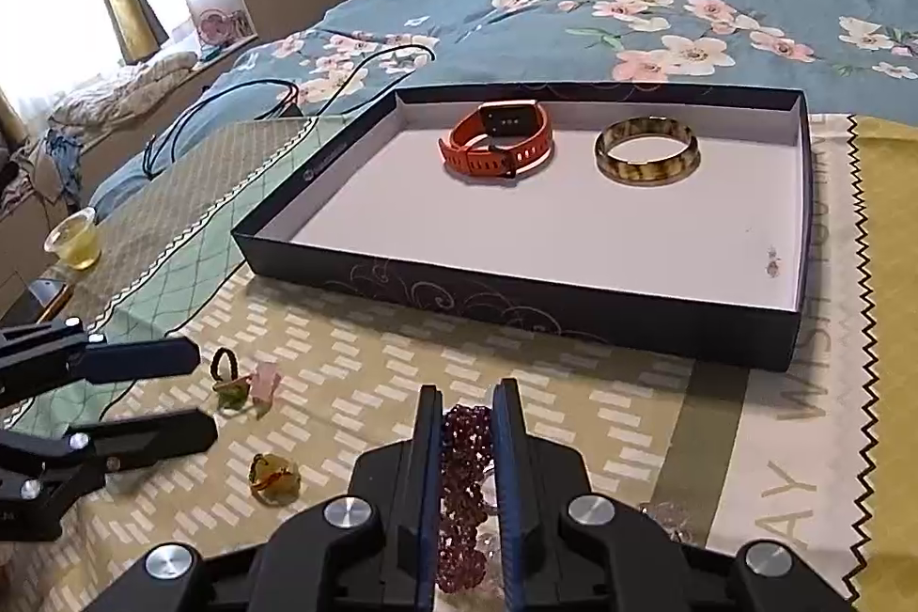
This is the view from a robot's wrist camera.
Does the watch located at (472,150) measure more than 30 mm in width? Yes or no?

Yes

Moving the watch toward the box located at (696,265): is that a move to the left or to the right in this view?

right

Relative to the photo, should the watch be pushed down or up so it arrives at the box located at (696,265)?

down

